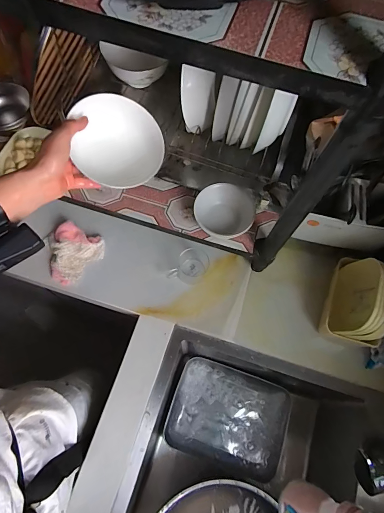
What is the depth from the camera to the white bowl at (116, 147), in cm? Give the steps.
Edges: (70, 141), (164, 141)
Real size parallel to the image plane: about 14.6 cm
Size in the image = 164 - 70 = 94 px
Focal length: about 330 px
Depth = focal length * real size / size in the image = 330 * 14.6 / 94 = 51.3 cm
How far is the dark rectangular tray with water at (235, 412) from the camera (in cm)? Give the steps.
Edges: (172, 398), (284, 439)
Real size parallel to the image plane: about 27.4 cm
Size in the image = sqrt((284 - 172)^2 + (439 - 398)^2) = 119 px
Depth = focal length * real size / size in the image = 330 * 27.4 / 119 = 76.0 cm
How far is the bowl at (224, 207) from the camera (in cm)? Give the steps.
Edges: (193, 211), (256, 211)
Real size parallel to the image plane: about 11.8 cm
Size in the image = 256 - 193 = 63 px
Depth = focal length * real size / size in the image = 330 * 11.8 / 63 = 61.8 cm
